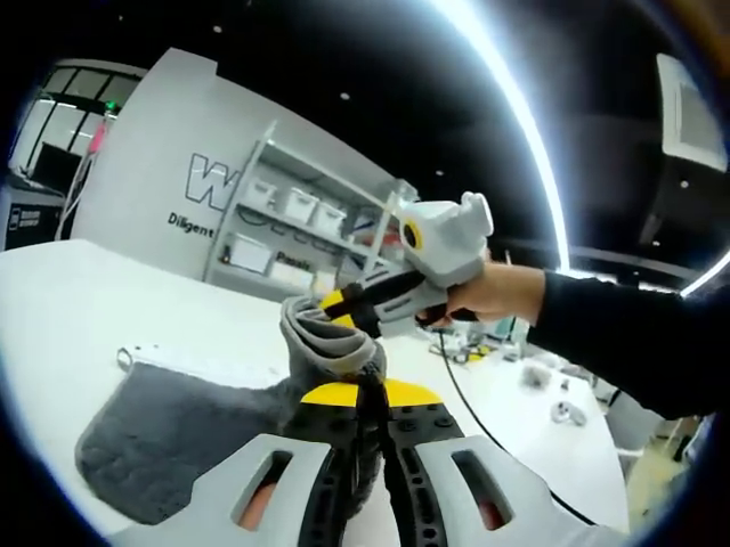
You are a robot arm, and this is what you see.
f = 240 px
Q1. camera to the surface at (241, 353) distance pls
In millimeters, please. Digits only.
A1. 372

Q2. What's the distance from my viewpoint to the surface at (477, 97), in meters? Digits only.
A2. 1.727

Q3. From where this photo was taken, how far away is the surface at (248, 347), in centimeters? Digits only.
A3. 41.3

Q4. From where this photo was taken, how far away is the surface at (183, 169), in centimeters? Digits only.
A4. 170.5

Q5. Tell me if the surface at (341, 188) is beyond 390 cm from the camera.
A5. no

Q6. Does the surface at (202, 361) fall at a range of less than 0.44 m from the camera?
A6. yes

